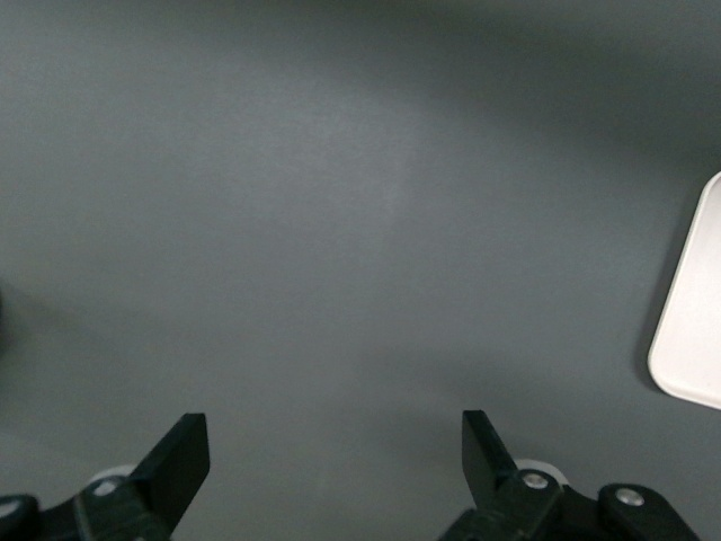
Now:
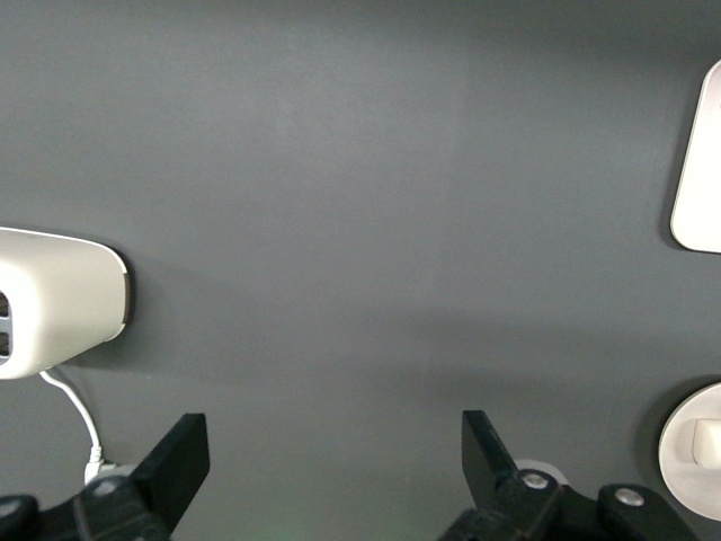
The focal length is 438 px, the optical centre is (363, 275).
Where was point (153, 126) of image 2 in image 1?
[53, 144]
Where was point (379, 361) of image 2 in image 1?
[268, 466]
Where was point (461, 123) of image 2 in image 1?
[404, 195]
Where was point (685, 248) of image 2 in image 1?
[661, 390]
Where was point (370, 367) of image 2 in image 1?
[256, 472]
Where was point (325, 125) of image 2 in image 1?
[245, 173]
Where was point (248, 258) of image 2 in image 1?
[134, 313]
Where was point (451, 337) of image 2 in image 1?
[360, 452]
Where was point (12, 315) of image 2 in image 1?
out of view
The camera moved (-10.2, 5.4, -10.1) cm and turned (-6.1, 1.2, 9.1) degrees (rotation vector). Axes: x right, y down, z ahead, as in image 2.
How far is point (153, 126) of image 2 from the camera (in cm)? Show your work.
In image 1: (53, 144)
Lens distortion: small
Without the rotation = (53, 144) rotated by (6.1, -1.2, -9.1) degrees = (7, 144)
Disparity in x = 7 - 153 = -146 px
Pixels from centre = 7 - 363 = -356 px
Depth = (focal length * move right - pixels from centre * move ahead) / disparity = (438 * (-10.2) - (-356) * (-10.1)) / (-146) = (-4467.6 - 3595.6) / (-146) = -8063.2 / (-146) = 55.2 cm
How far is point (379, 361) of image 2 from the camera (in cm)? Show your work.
In image 1: (268, 466)
Lens distortion: small
Without the rotation = (268, 466) rotated by (6.1, -1.2, -9.1) degrees = (289, 426)
Disparity in x = 289 - 379 = -90 px
Pixels from centre = 289 - 363 = -74 px
Depth = (focal length * move right - pixels from centre * move ahead) / disparity = (438 * (-10.2) - (-74) * (-10.1)) / (-90) = (-4467.6 - 747.4) / (-90) = -5215 / (-90) = 57.9 cm
